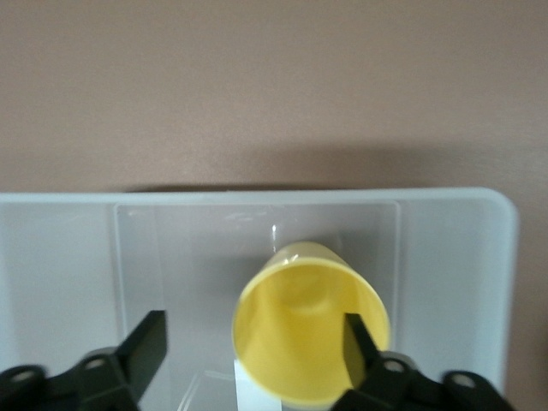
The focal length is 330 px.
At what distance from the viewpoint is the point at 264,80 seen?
0.233m

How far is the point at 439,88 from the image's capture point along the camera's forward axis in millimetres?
227

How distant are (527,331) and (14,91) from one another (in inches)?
16.58

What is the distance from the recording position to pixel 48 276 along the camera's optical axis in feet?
0.844

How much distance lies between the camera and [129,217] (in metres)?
0.250

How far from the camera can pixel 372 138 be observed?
0.234 metres

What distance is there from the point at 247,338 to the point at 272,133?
0.452 ft

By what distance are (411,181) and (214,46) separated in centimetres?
16.9

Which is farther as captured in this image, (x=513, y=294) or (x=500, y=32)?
(x=513, y=294)

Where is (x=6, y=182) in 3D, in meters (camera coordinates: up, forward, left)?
(0.020, 0.251, 0.206)

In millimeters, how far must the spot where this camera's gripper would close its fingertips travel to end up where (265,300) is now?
66

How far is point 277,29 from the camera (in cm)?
22.9

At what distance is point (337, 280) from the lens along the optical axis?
0.241 meters

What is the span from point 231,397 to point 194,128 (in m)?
0.214

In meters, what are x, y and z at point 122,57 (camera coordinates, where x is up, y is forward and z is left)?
(0.109, 0.238, 0.112)

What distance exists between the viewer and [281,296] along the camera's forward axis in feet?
0.812

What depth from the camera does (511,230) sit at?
0.236m

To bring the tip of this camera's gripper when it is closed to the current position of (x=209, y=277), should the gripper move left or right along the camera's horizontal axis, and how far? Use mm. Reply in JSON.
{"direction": "left", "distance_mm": 41}

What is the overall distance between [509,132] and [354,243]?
13.1cm

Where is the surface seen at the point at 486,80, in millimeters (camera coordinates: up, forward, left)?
(88, 225, -143)

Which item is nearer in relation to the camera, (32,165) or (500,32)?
(500,32)

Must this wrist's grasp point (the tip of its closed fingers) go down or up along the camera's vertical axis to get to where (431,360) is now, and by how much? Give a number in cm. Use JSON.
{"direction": "down", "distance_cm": 5.3}

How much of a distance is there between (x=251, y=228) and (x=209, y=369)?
12.1cm

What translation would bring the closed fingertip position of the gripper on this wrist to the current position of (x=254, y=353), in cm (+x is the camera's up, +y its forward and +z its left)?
(-1.7, 1.7, 0.2)
